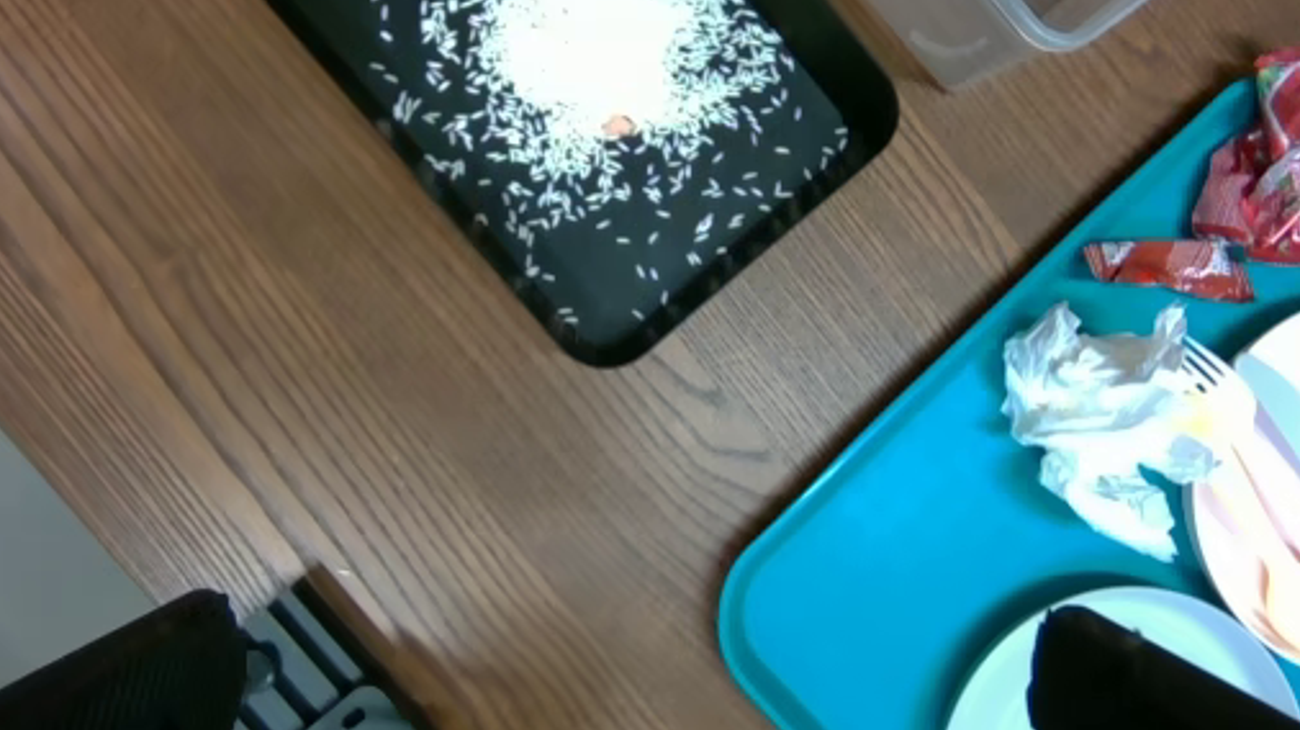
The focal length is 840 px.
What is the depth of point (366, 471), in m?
0.39
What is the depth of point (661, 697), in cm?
39.7
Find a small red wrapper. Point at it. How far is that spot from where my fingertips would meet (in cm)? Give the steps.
Where the fingertips would meet: pixel (631, 637), depth ≈ 9.5 cm
Small red wrapper: pixel (1188, 266), depth ≈ 39.2 cm
Forward = object depth - fingertip depth = 39.2 - 9.5 = 29.7 cm
Right of the fingertips ≈ 26.0 cm
Down from the fingertips ≈ -7.0 cm
Distance = √(forward² + right² + down²) = √(29.7² + 26.0² + (-7.0)²) = 40.1 cm
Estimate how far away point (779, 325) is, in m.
0.40
